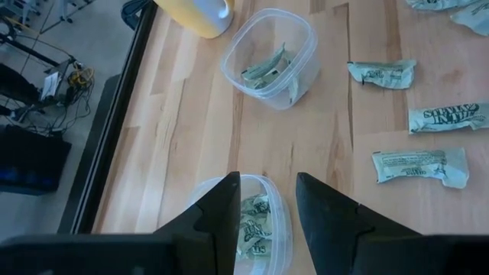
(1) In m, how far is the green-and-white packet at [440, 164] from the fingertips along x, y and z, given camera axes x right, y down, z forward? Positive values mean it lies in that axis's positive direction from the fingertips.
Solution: 0.127, -0.002, 0.063
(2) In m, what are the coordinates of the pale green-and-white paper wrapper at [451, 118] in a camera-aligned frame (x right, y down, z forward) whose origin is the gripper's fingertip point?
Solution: 0.137, -0.035, 0.066
